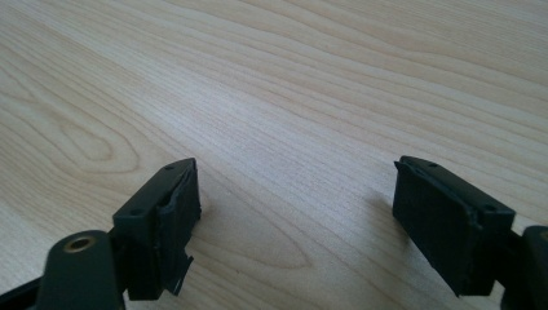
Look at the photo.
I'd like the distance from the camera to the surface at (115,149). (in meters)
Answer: 0.120
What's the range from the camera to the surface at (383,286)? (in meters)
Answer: 0.093
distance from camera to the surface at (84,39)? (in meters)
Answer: 0.155
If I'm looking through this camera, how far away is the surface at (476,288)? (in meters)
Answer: 0.063
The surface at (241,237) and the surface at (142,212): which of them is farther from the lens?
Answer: surface at (241,237)
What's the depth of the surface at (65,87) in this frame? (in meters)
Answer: 0.138
